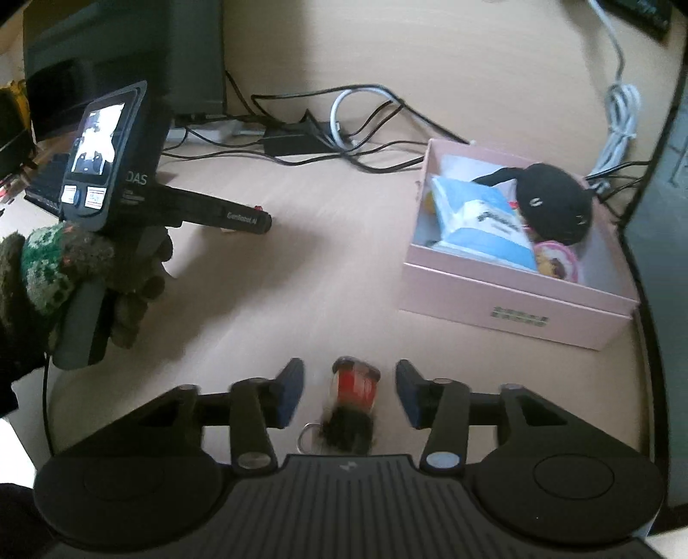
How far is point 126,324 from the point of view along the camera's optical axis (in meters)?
0.17

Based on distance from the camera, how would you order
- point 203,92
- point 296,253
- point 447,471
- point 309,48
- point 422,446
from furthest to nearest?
point 309,48
point 203,92
point 296,253
point 422,446
point 447,471

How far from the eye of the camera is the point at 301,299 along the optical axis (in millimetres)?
254

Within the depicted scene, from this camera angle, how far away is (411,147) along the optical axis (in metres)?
0.42

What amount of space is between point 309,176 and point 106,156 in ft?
0.93

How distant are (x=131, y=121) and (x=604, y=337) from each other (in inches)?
13.40

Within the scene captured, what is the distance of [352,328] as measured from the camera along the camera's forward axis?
23.6 centimetres

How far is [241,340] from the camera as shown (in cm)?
22.7

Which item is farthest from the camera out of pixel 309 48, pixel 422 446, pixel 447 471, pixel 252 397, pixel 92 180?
pixel 309 48

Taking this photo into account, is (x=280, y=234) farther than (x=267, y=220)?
Yes

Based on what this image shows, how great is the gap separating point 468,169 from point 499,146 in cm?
9.1

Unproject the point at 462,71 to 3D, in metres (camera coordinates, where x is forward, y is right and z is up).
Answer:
(0.317, 0.143, 0.266)

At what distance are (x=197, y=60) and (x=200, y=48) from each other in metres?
0.02

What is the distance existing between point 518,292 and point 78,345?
11.20 inches

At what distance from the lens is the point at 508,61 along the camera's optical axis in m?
0.28

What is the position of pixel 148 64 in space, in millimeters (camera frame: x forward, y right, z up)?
(313, -290, 320)

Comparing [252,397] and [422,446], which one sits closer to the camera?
[252,397]

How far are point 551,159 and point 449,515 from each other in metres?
0.44

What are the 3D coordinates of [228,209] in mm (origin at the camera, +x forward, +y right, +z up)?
(204, -81, 51)

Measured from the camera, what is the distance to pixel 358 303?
0.25m

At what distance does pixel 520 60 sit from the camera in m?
0.27

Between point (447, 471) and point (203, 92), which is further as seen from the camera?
point (203, 92)

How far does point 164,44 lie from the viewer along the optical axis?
0.28m
